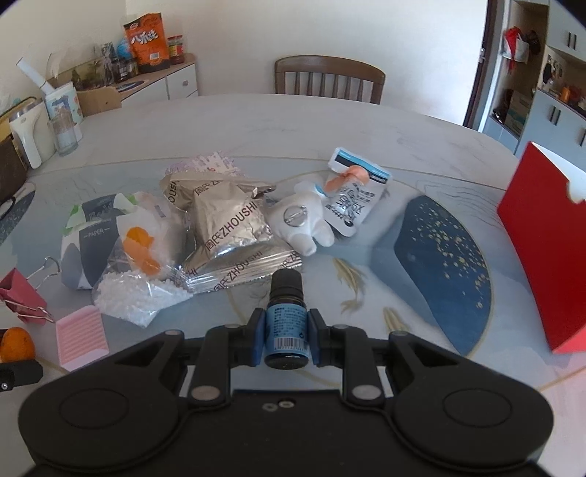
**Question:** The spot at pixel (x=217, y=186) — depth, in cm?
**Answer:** 19.3 centimeters.

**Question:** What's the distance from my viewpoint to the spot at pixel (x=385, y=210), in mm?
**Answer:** 270 millimeters.

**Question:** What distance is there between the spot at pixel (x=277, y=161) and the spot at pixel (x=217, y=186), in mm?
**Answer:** 156 millimeters.

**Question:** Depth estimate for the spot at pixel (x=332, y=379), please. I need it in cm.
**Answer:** 15.5 centimeters.

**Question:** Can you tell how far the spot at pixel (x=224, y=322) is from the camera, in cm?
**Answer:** 18.2 centimeters.

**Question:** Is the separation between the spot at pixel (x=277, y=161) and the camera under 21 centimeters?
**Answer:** No.

